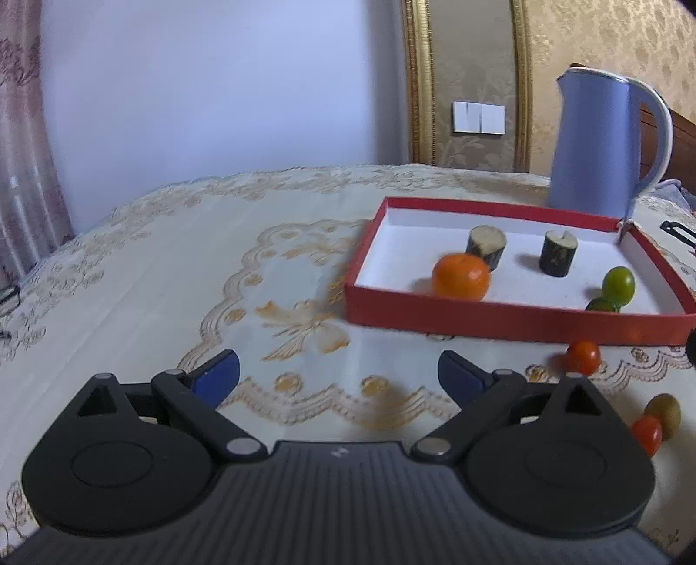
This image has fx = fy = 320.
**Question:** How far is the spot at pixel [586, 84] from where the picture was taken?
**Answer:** 289 mm

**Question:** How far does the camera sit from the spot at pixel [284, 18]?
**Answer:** 701 mm

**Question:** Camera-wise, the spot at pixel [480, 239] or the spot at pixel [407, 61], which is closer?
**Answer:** The spot at pixel [480, 239]

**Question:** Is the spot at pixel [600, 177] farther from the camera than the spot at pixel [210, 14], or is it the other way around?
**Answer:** The spot at pixel [210, 14]

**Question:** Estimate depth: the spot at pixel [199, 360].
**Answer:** 204 mm

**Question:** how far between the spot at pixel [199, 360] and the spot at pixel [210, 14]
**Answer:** 986 mm

